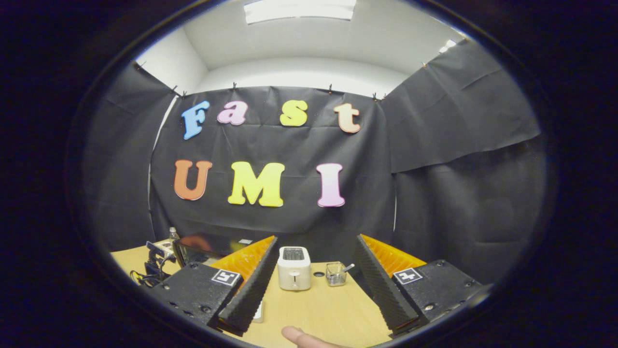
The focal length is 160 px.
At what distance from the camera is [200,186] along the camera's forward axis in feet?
2.71

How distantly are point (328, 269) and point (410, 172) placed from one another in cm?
75.9

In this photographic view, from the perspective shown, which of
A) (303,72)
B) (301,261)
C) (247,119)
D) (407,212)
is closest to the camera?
(301,261)

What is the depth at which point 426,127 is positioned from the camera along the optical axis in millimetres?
649

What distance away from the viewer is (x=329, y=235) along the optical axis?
2.912 feet

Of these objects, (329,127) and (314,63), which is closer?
(329,127)

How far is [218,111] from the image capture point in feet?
3.06

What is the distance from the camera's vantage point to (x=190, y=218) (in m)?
0.76

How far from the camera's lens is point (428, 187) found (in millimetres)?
645

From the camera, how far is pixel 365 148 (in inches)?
39.37

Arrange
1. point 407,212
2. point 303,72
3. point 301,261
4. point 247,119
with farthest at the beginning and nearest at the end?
point 303,72
point 247,119
point 407,212
point 301,261

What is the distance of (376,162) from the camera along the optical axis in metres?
0.99

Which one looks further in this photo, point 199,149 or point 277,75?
point 277,75

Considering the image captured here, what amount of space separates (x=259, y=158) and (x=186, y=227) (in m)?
0.75

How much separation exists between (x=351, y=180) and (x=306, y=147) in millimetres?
378

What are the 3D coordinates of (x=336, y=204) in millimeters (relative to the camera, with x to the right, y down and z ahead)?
(156, 186, 917)

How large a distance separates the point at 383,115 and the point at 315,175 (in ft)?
2.63

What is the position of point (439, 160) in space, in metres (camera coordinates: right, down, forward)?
(0.646, -0.099, 0.569)

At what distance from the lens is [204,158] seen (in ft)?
2.86

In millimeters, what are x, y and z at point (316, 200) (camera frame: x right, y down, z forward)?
(36, 154, 920)

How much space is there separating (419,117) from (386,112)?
1.307 ft

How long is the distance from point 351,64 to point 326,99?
2.796ft

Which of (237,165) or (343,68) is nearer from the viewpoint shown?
(237,165)
